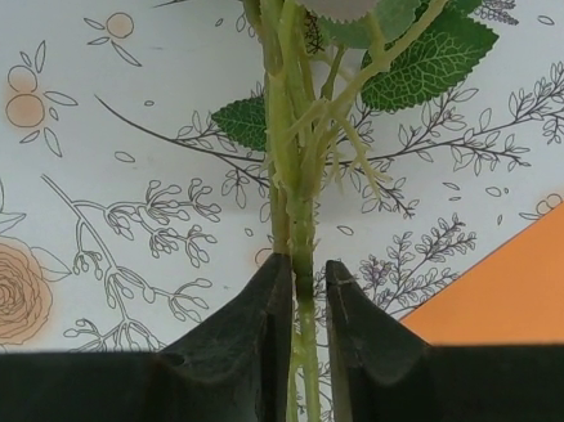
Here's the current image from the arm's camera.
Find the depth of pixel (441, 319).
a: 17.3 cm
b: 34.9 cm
a: 17.3 cm

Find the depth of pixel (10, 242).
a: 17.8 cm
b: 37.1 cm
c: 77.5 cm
a: 17.8 cm

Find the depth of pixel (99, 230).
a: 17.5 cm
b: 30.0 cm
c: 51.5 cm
a: 17.5 cm

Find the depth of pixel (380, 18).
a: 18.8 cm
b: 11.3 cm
b: 11.3 cm

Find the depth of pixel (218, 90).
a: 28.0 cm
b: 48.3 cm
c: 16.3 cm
c: 16.3 cm

